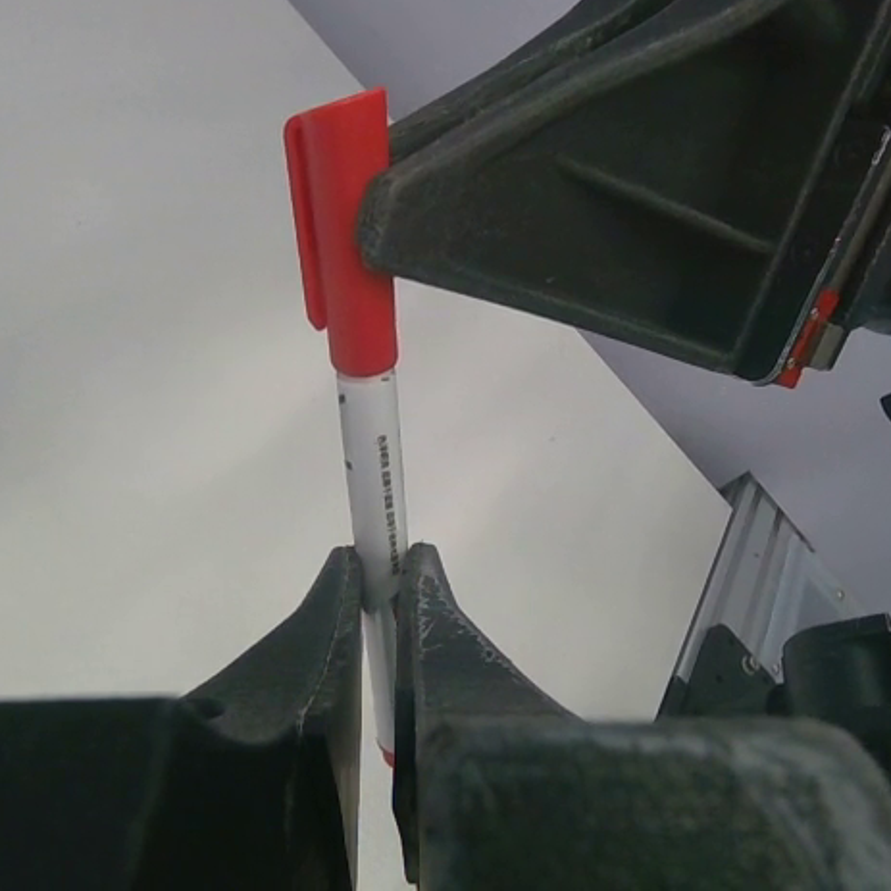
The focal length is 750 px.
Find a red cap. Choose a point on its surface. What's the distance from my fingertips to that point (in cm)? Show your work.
Where the fingertips would meet: at (387, 562), depth ≈ 14.8 cm
Red cap: at (335, 141), depth ≈ 10.2 cm
Forward = object depth - fingertip depth = 10.2 - 14.8 = -4.6 cm
Right of the fingertips ≈ -0.5 cm
Down from the fingertips ≈ -6.5 cm
Straight-line distance = √(forward² + right² + down²) = √((-4.6)² + (-0.5)² + (-6.5)²) = 8.0 cm
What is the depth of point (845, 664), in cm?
40.1
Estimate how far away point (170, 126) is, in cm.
49.5
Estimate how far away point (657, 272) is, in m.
0.14
